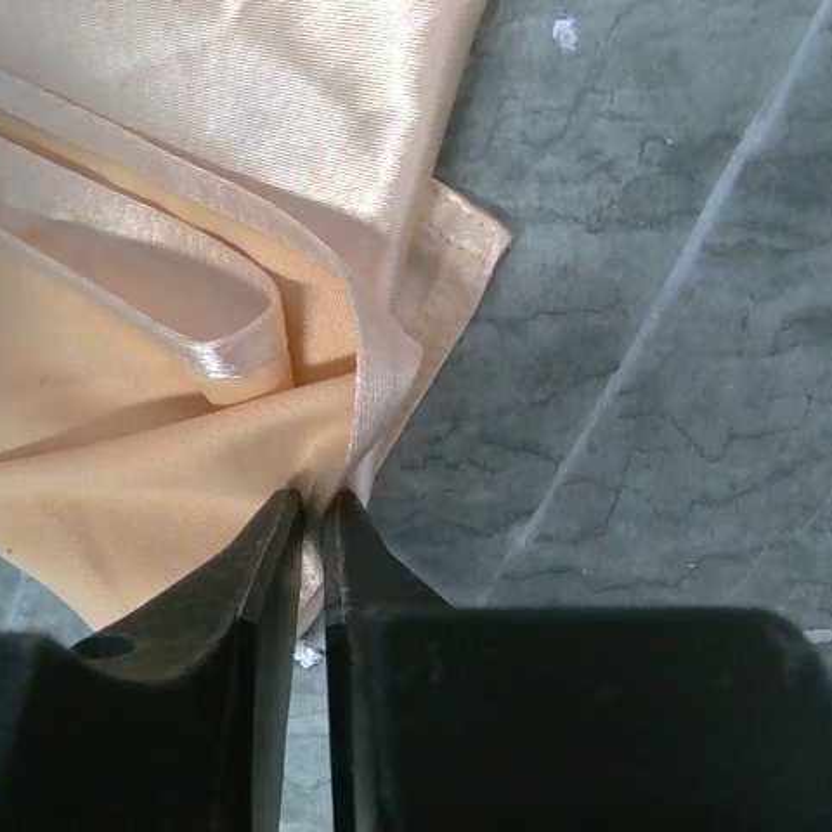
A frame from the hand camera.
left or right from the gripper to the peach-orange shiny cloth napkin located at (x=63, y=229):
left
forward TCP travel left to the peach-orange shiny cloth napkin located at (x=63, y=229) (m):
0.05
